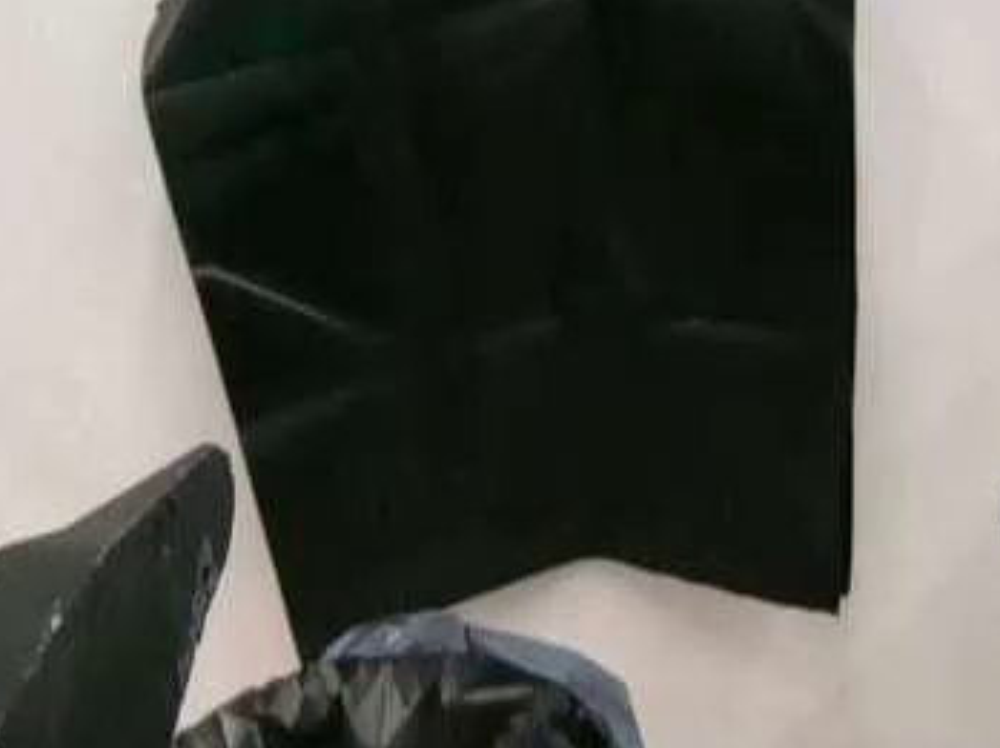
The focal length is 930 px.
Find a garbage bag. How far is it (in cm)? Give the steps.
Pixel: (497, 58)
Edge pixels: (177, 210), (853, 203)
Size in pixels = √((853 − 177)² + (210 − 203)²) = 676 px
Real size ≈ 29.5 cm
Distance from the camera = focal length × real size ÷ size in pixels = 930 × 29.5 ÷ 676 = 40.6 cm
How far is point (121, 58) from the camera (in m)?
0.439
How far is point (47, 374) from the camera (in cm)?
50.9
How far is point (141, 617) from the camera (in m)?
0.095
